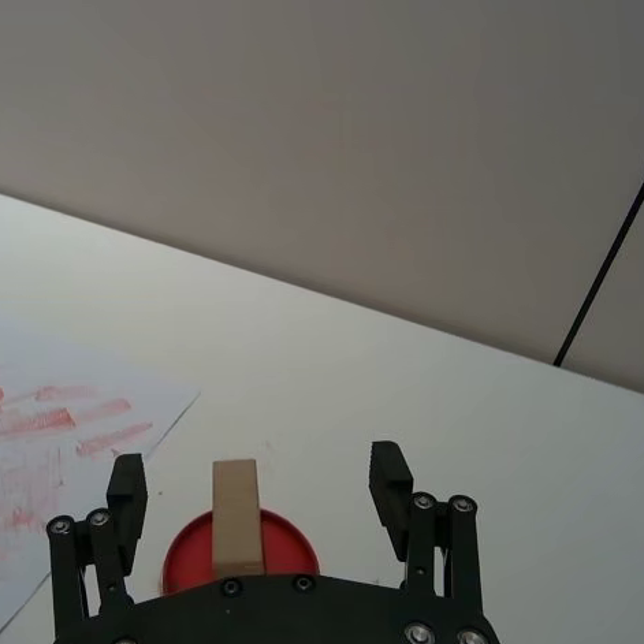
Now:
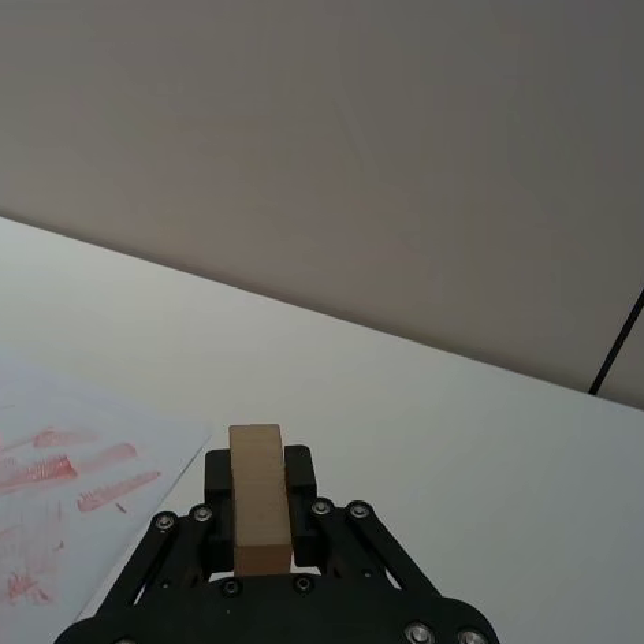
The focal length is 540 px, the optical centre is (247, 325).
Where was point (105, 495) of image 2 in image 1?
[102, 442]
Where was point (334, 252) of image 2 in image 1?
[321, 230]
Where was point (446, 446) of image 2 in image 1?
[420, 408]
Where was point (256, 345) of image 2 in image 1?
[245, 315]
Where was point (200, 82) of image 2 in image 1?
[196, 66]
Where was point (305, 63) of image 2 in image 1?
[296, 49]
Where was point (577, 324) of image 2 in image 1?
[547, 301]
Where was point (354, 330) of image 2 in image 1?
[339, 304]
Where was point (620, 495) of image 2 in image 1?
[577, 454]
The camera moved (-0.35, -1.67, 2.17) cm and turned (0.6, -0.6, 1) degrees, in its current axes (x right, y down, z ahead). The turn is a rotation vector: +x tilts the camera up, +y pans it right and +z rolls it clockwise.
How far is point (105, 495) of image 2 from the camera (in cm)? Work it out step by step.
Match in image 1: (102, 442)
Lens distortion: small
Corrected for the turn = (102, 442) rotated by (-0.6, 0.6, -1) degrees = (110, 450)
Parallax in y = 450 - 495 = -45 px
Pixels from centre = 450 - 325 = 125 px
Depth = (focal length * move down - pixels from centre * move ahead) / parallax = (540 * (-1.67) - 125 * 2.17) / (-45) = (-901.8 - 271.25) / (-45) = -1173.05 / (-45) = 26.1 cm
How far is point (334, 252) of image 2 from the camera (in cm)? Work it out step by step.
Match in image 1: (321, 230)
Lens distortion: small
Corrected for the turn = (321, 230) rotated by (-0.6, 0.6, -1) degrees = (325, 234)
Parallax in y = 234 - 252 = -18 px
Pixels from centre = 234 - 325 = -91 px
Depth = (focal length * move down - pixels from centre * move ahead) / parallax = (540 * (-1.67) - (-91) * 2.17) / (-18) = (-901.8 - (-197.47)) / (-18) = -704.33 / (-18) = 39.1 cm
